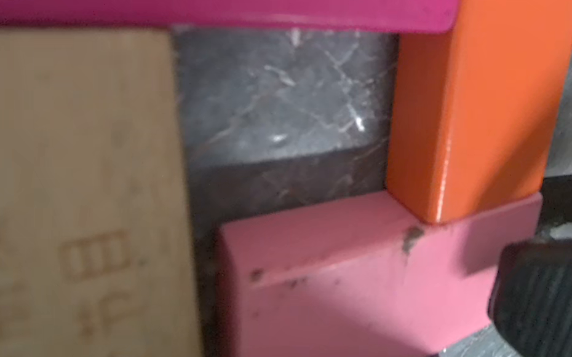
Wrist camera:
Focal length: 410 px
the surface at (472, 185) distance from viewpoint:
0.064 m.
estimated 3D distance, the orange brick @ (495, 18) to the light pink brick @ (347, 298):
0.044 m.
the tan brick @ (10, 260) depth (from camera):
0.044 m.
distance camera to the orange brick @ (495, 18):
0.051 m.
